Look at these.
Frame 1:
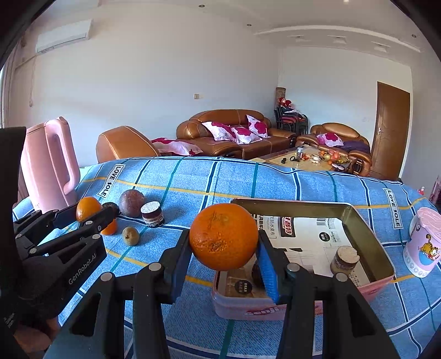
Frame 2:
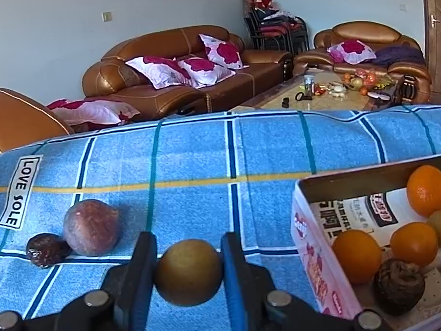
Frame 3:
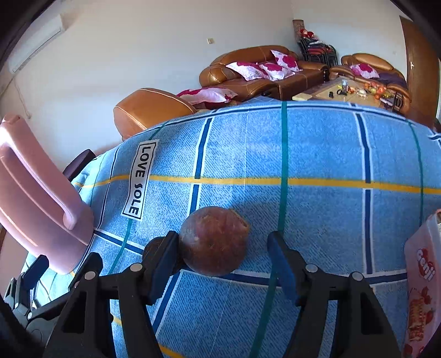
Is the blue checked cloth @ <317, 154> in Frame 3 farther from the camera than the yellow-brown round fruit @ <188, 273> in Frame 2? yes
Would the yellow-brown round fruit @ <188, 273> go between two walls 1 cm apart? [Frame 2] no
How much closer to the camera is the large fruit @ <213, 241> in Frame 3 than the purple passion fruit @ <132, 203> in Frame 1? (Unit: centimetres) 15
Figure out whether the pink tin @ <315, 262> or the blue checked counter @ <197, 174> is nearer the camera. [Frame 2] pink tin
